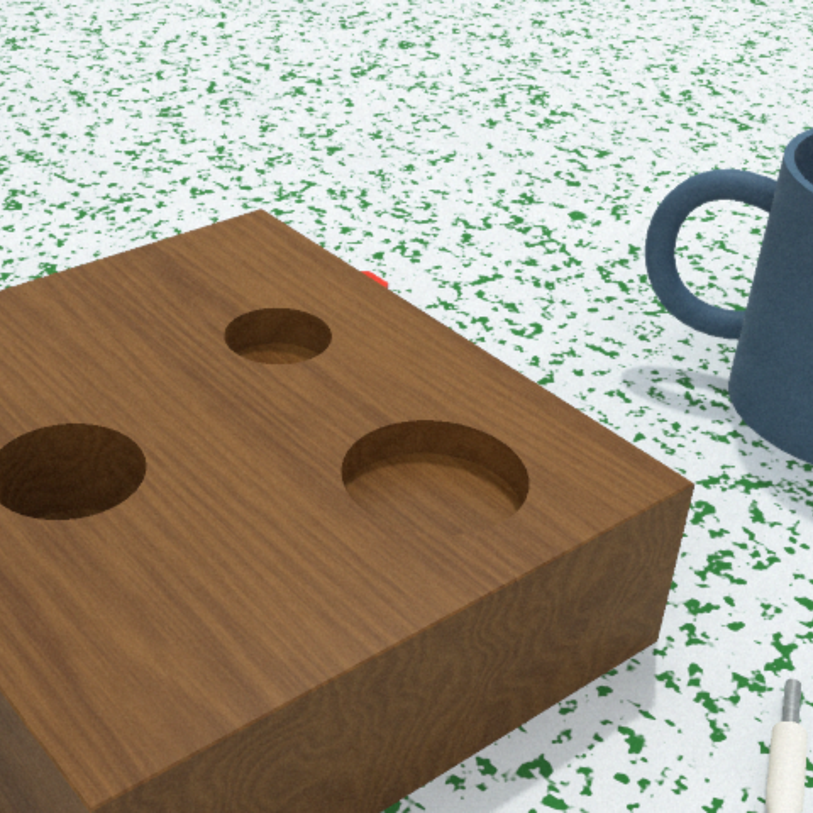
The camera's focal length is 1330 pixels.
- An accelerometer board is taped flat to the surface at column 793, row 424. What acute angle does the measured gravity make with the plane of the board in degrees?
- about 0°
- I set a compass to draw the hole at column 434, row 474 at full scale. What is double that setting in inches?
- about 1.8 in
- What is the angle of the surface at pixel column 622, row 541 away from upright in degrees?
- about 0°
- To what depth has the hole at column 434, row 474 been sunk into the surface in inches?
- about 0.4 in
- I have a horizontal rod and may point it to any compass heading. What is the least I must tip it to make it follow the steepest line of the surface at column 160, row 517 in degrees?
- about 0°
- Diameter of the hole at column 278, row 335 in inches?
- about 1.2 in
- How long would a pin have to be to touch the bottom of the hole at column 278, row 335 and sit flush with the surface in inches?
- about 0.5 in
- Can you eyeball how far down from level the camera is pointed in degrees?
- about 34°
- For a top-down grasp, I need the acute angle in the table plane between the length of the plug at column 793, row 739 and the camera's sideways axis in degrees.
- about 74°
